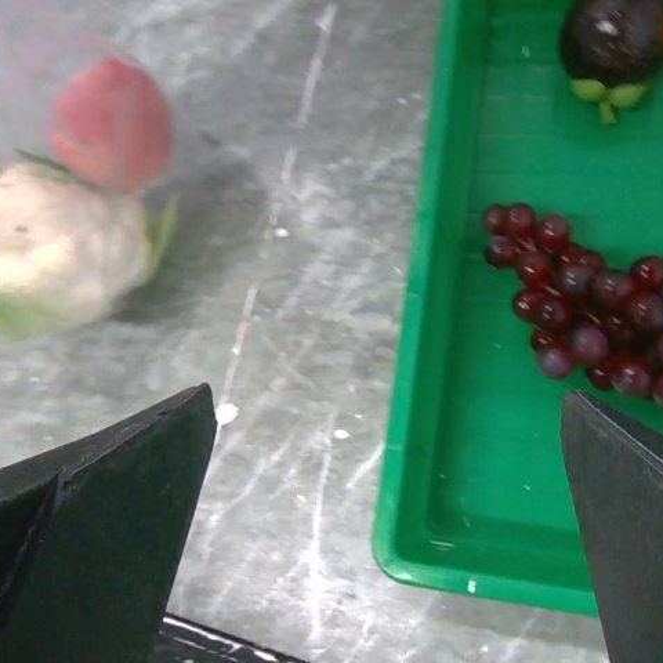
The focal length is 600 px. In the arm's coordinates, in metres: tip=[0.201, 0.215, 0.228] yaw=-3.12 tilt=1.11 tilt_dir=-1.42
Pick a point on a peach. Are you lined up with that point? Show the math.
Peach: at (112, 134)
Going straight down, the gripper lands at: (489, 438)
Gap right in the picture ≈ -0.199 m
Gap up in the picture ≈ 0.168 m
Picture right, in the arm's axes = (cos(yaw), sin(yaw)) = (cos(-3.12), sin(-3.12)) = (-1.000, -0.022)
Picture up, in the arm's axes = (-sin(yaw), cos(yaw)) = (0.022, -1.000)
Move = gap right * picture right + gap up * picture up = -0.199 * (-1.000, -0.022) + 0.168 * (0.022, -1.000) = (0.203, -0.164) m
Target = tip + move = (0.201, 0.215) + (0.203, -0.164) = (0.404, 0.051) m
Length of the move = sqrt(0.203^2 + (-0.164)^2) = 0.261 m
Lined up (within 0.02 m)? 0.261 >= 0.02, so no
